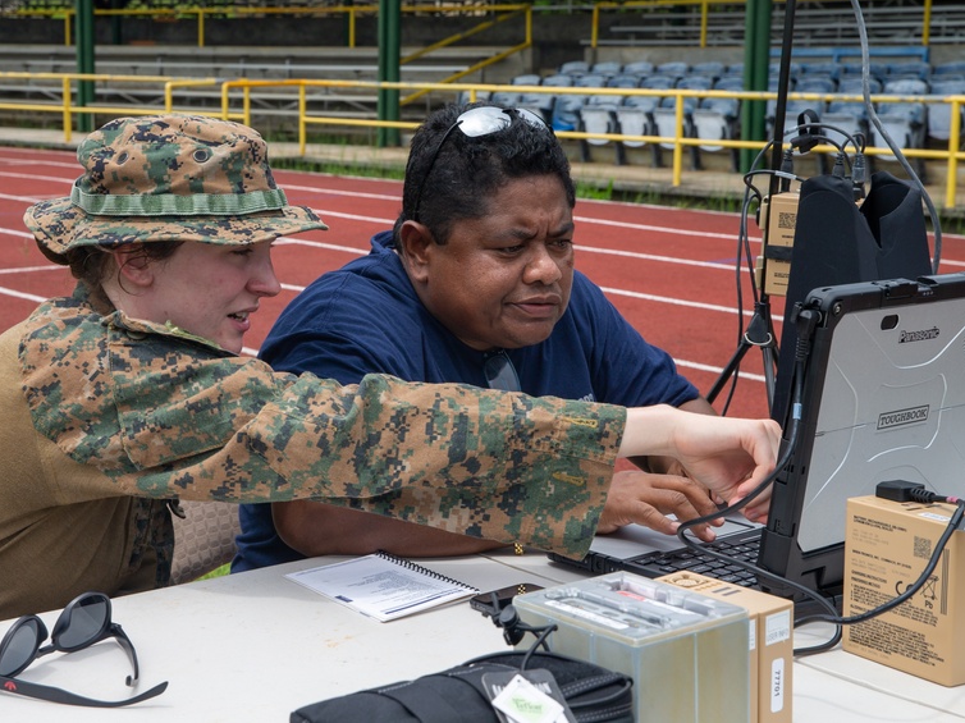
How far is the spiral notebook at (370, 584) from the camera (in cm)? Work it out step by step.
Opposite edges: (286, 577), (479, 593)
True span: about 28.2 cm
Span in pixels = sqrt((479 - 286)^2 + (593 - 577)^2) = 194 px
Focal length: about 1440 px
Depth = focal length * true span / span in pixels = 1440 * 28.2 / 194 = 209.3 cm
